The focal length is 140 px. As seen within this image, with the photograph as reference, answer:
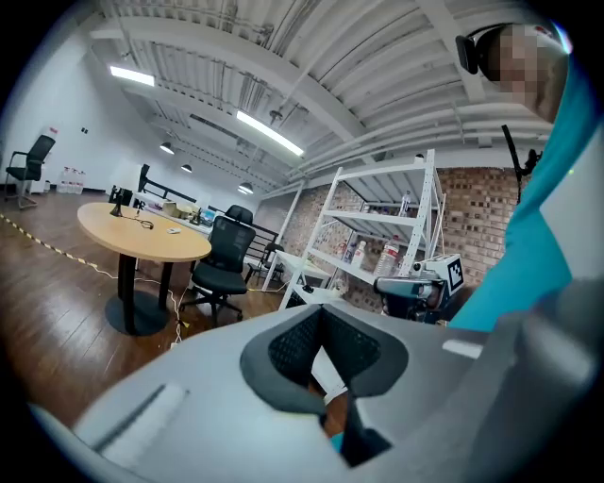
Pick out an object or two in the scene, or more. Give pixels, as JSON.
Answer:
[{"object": "round wooden table", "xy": [142, 232]}, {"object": "black office chair", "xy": [225, 262]}]

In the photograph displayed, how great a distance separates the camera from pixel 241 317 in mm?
1257
